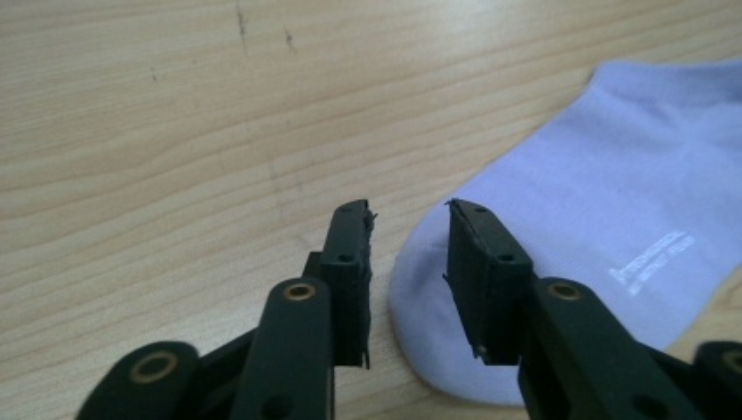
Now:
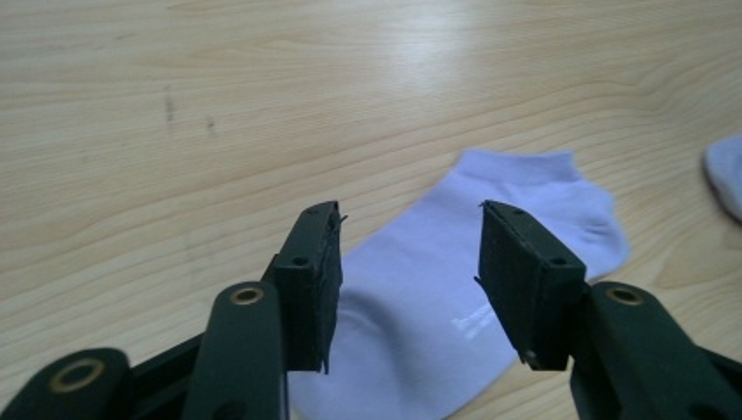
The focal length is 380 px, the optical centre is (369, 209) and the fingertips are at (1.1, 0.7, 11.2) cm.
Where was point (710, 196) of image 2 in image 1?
out of view
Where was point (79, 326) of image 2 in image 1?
[163, 260]
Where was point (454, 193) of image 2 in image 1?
[594, 114]
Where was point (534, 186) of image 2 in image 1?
[701, 105]
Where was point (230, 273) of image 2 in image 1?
[323, 207]
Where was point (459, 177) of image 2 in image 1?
[603, 95]
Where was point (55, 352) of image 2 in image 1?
[140, 288]
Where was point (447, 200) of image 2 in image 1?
[584, 123]
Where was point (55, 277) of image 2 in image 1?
[133, 206]
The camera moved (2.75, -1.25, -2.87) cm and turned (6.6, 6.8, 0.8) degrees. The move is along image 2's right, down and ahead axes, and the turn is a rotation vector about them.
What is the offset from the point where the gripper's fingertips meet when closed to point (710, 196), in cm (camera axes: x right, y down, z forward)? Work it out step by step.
In image 1: out of view, so can't triangulate
Depth by eye ≈ 21.8 cm
Right of the camera ≈ 19.8 cm
Down from the camera ≈ -0.7 cm
From the fingertips = (right, down, depth) - fingertips = (19.8, -0.7, 21.8) - (1.1, 0.7, 11.2) = (18.7, -1.4, 10.6) cm
Between the fingers? no
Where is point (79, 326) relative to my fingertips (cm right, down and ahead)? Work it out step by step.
In image 1: (163, 260)
Lens distortion: small, but the shift is too small to rely on once the turn is undone
Depth by eye ≈ 14.7 cm
Right of the camera = (x - centre x) * depth / focal length = (79 - 369) * 14.7 / 380 = -11.2 cm
Down from the camera = (y - centre y) * depth / focal length = (326 - 209) * 14.7 / 380 = 4.5 cm
From the fingertips = (right, down, depth) - fingertips = (-11.2, 4.5, 14.7) - (1.1, 0.7, 11.2) = (-12.3, 3.8, 3.5) cm
Between the fingers? no
